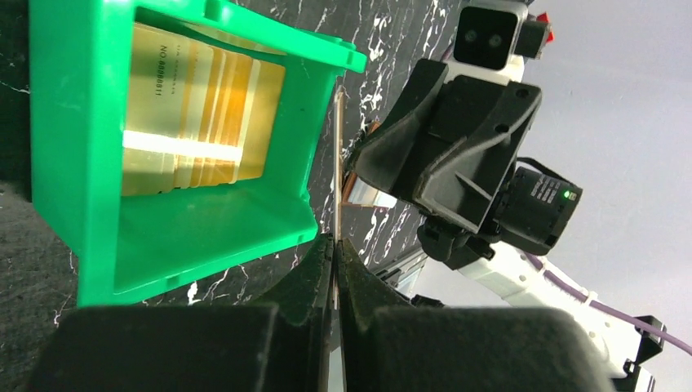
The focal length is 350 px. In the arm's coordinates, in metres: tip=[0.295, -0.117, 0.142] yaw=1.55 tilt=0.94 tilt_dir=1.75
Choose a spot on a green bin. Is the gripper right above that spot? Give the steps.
Green bin: pixel (152, 241)
Spot straight below the gripper: (174, 151)
Gap right in the picture ≈ -0.043 m
Gap up in the picture ≈ -0.013 m
Picture right, in the arm's axes = (cos(yaw), sin(yaw)) = (cos(1.55), sin(1.55)) = (0.021, 1.000)
Picture up, in the arm's axes = (-sin(yaw), cos(yaw)) = (-1.000, 0.021)
Move = gap right × picture right + gap up × picture up = -0.043 × (0.021, 1.000) + (-0.013) × (-1.000, 0.021) = (0.012, -0.043) m
Goal = tip + move = (0.295, -0.117) + (0.012, -0.043) = (0.307, -0.160) m
Distance to move = √(0.012² + (-0.043)²) = 0.045 m
Lined up (within 0.02 m)? 0.045 ≥ 0.02, so no
